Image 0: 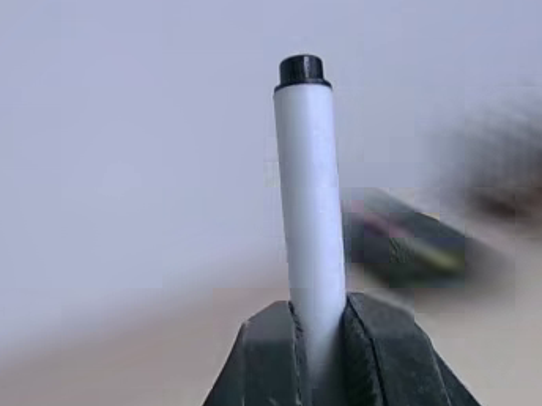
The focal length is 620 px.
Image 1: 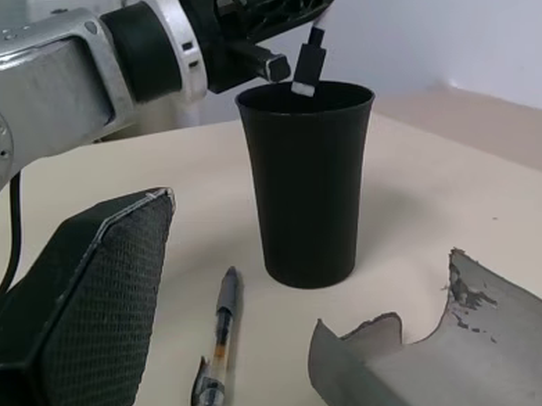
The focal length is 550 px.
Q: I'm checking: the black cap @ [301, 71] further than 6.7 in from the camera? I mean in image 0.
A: no
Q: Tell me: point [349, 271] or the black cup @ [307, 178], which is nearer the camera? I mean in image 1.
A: black cup @ [307, 178]
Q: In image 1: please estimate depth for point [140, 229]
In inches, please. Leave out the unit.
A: 3.4
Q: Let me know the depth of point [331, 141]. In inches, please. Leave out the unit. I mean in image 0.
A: 3.9
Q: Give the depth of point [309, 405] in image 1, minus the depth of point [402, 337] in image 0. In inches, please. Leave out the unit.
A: 6.9
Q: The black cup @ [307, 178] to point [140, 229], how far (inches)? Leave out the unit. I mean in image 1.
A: 8.7
